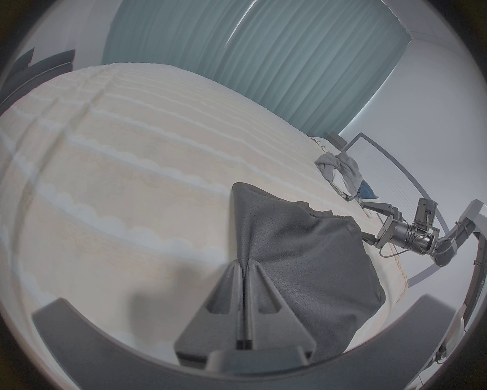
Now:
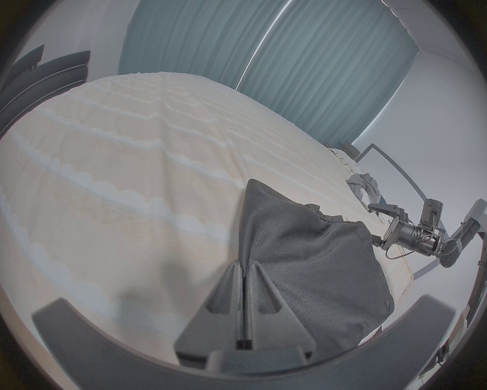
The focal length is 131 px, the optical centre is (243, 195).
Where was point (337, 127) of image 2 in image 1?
[321, 116]
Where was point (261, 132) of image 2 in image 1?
[169, 94]
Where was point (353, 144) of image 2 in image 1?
[340, 134]
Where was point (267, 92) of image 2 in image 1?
[244, 77]
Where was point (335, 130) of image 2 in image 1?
[319, 119]
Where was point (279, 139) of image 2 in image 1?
[201, 102]
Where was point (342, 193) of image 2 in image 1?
[289, 165]
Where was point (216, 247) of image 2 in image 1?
moved
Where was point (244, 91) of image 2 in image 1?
[219, 79]
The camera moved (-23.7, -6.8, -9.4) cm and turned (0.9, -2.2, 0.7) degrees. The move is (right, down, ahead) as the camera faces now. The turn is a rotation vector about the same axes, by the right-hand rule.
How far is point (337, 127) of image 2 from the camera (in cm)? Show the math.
In image 1: (321, 116)
Lens distortion: too large to triangulate
Depth ≈ 138.1 cm
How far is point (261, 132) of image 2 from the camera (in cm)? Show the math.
In image 1: (169, 94)
Lens distortion: too large to triangulate
Depth ≈ 36.6 cm
